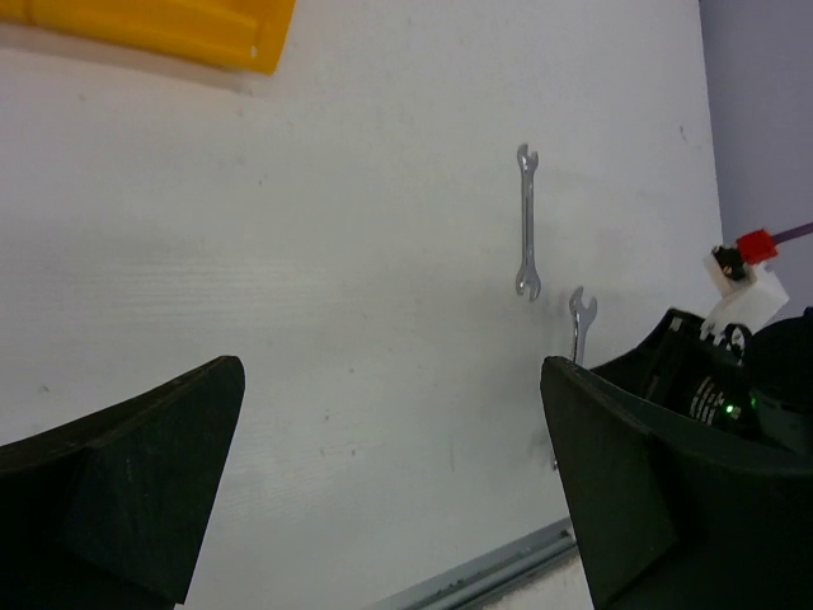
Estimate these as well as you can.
how much to nudge the hand left or right for the yellow tray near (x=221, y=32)
Answer:
0.098 metres left.
Along the approach direction, how far must the gripper still advance to reach the small wrench near (x=529, y=280)?
Answer:
0.235 metres.
On which side, left or right, of the fingers is the small wrench near (x=529, y=280)?
Answer:
Right.
How far away along the pointing direction is the yellow tray from the gripper fingertips?
Answer:
0.208 metres.
